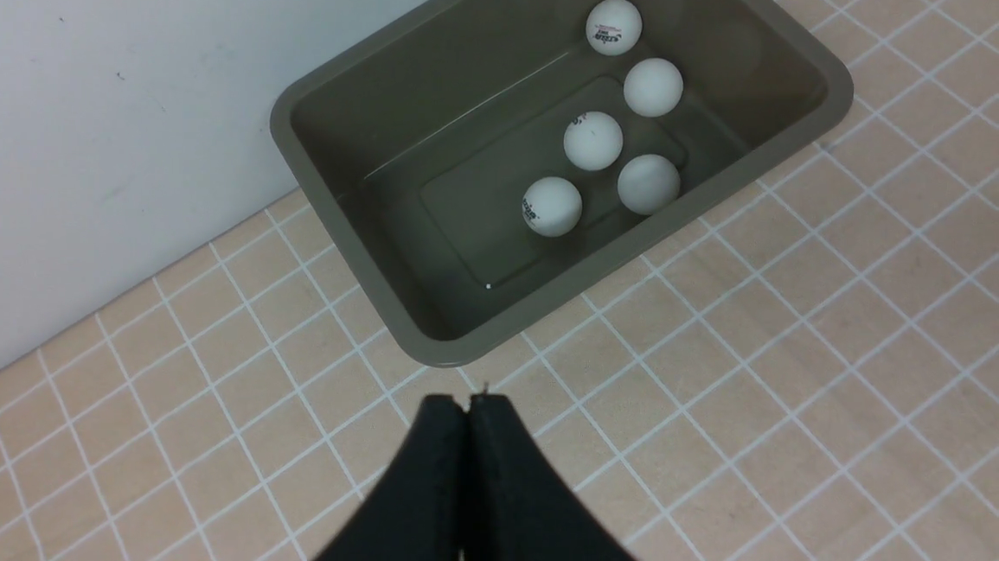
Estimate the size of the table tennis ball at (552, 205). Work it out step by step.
Actual size ≈ 3.9 cm
Endpoints: (552, 177), (552, 236)
Size in the image = 236 - 177 = 59 px
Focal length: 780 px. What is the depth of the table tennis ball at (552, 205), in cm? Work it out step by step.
Distance = focal length * actual size / size in the image = 780 * 3.9 / 59 = 51.6 cm
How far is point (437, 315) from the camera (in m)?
0.52
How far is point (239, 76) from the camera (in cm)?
49.1
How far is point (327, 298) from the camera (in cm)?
55.1
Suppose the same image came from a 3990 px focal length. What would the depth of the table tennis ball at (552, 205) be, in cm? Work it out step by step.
Distance = focal length * actual size / size in the image = 3990 * 3.9 / 59 = 263.7 cm
